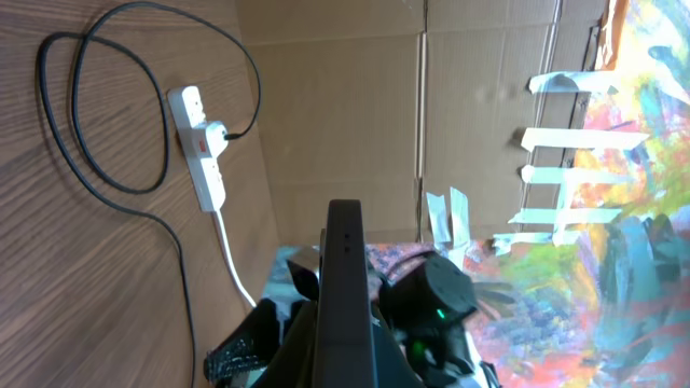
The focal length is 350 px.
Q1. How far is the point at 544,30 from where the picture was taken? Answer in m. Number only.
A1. 0.826

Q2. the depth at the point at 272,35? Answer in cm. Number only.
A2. 83.2

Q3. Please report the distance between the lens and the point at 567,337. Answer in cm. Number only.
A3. 128.9

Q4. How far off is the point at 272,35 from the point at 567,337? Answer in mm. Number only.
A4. 1430

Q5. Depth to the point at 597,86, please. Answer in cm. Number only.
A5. 88.4

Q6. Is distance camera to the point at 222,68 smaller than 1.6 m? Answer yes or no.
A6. yes

